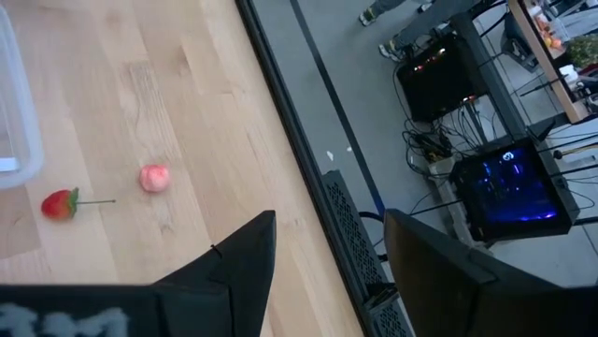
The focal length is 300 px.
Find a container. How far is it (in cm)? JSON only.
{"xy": [21, 150], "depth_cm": 23.3}
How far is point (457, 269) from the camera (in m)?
0.064
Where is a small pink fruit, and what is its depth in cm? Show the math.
Pixel: (154, 176)
Endpoints: (139, 178), (169, 178)
Apparent size = 169 - 139 = 30 px
Actual size ≈ 2.9 cm
Depth = focal length · actual size / apparent size = 300 · 2.9 / 30 = 29.0 cm
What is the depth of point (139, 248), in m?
0.300
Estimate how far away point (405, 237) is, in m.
0.087
